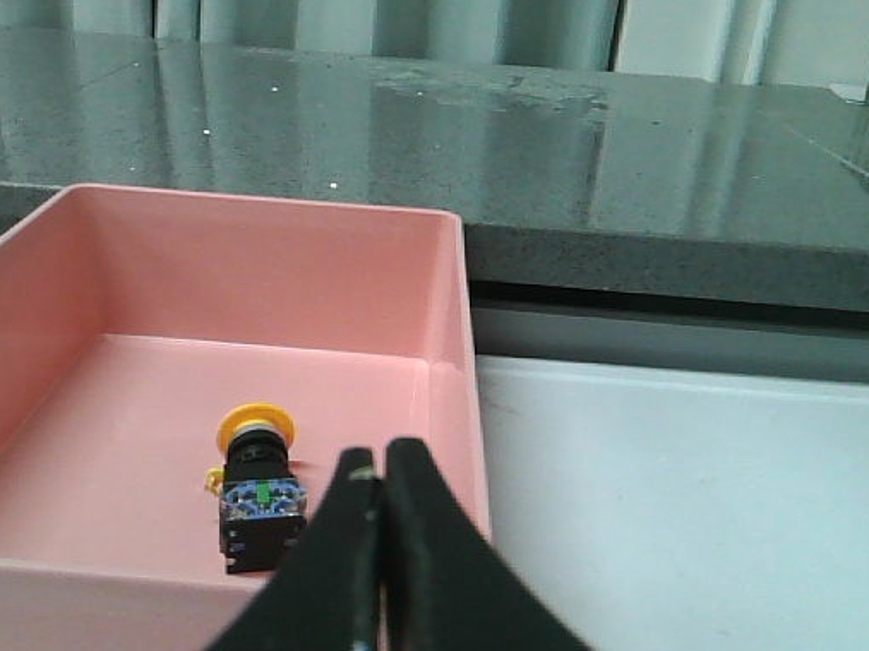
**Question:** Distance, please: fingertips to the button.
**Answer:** 268 mm

